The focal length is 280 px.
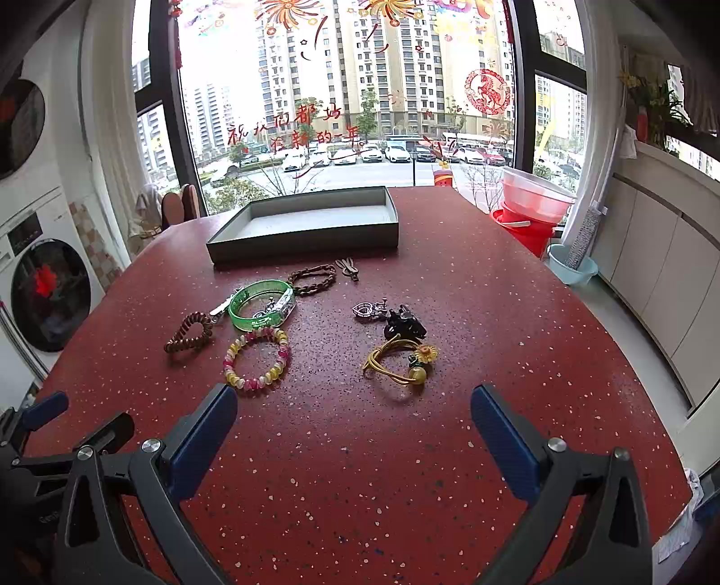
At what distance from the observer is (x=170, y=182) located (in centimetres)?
116.7

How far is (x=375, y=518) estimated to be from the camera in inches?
5.12

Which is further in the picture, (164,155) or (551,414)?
(164,155)

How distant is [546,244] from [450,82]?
2.918ft

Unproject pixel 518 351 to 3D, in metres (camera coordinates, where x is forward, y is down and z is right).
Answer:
(0.217, 0.040, 0.150)

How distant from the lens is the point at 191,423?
0.255ft

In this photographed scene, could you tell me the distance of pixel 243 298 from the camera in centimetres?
30.6

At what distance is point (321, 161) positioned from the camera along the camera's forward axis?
1194 mm

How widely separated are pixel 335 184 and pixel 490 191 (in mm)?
817

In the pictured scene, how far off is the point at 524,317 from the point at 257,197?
1383mm

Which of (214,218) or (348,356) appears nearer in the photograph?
(348,356)

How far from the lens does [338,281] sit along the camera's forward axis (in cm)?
32.7

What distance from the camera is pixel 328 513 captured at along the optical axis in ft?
0.441

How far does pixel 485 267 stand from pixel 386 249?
0.452 ft

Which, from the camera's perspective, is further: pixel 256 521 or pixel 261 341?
pixel 261 341

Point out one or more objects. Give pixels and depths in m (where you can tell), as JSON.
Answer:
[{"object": "silver heart charm", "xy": [366, 310], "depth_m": 0.274}, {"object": "brown beaded bracelet", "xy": [189, 333]}, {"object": "black clip", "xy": [403, 325], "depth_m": 0.235}, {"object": "brown braided bracelet", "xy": [312, 280]}, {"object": "flower", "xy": [400, 360], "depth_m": 0.226}, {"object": "red speckled table", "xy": [495, 315], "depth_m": 0.256}]

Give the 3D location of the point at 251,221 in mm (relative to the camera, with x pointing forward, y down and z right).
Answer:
(535, -181, -212)

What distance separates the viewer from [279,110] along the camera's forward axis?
40.15 inches
